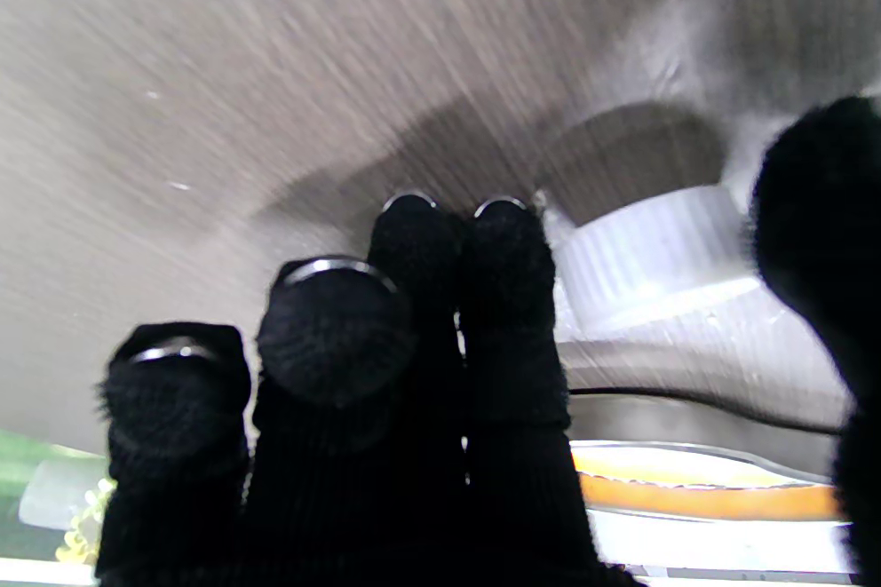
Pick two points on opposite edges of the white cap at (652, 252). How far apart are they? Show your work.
True span ≈ 2.1 cm
Endpoints: (638, 201), (671, 316)
Span in pixels = √((671 - 638)² + (316 - 201)²) = 120 px
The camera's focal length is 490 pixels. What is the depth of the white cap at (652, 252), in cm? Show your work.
Depth = focal length × true span / span in pixels = 490 × 2.1 / 120 = 8.6 cm
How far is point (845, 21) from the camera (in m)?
0.061
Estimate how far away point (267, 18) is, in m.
0.067
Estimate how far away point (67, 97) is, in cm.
8.1
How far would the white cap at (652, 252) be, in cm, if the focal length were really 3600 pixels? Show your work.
Depth = focal length × true span / span in pixels = 3600 × 2.1 / 120 = 63.0 cm
